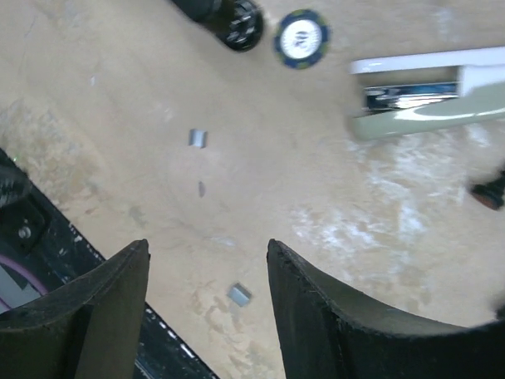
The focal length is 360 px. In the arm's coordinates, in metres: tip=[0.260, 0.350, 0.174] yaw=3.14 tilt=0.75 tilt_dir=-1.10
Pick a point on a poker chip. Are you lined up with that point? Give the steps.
Poker chip: pixel (301, 39)
Going straight down, the gripper lands at: (284, 206)
Error right in the image ≈ 0.012 m
Error up in the image ≈ 0.125 m
Image right, in the arm's axes = (cos(yaw), sin(yaw)) = (cos(3.14), sin(3.14)) = (-1.000, 0.002)
Image up, in the arm's axes = (-sin(yaw), cos(yaw)) = (-0.002, -1.000)
Move = error right × image right + error up × image up = 0.012 × (-1.000, 0.002) + 0.125 × (-0.002, -1.000) = (-0.012, -0.125) m
New position = tip + move = (0.260, 0.350) + (-0.012, -0.125) = (0.248, 0.225) m
Length of the move = √((-0.012)² + (-0.125)²) = 0.126 m
Lined up (within 0.02 m)? 0.126 ≥ 0.02, so no
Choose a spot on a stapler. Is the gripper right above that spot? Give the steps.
Stapler: pixel (497, 89)
Going straight down, the gripper lands at: (284, 206)
Error right in the image ≈ 0.126 m
Error up in the image ≈ 0.081 m
Image right, in the arm's axes = (cos(yaw), sin(yaw)) = (cos(3.14), sin(3.14)) = (-1.000, 0.002)
Image up, in the arm's axes = (-sin(yaw), cos(yaw)) = (-0.002, -1.000)
Move = error right × image right + error up × image up = 0.126 × (-1.000, 0.002) + 0.081 × (-0.002, -1.000) = (-0.126, -0.081) m
New position = tip + move = (0.260, 0.350) + (-0.126, -0.081) = (0.134, 0.269) m
Length of the move = √((-0.126)² + (-0.081)²) = 0.150 m
Lined up (within 0.02 m)? 0.150 ≥ 0.02, so no
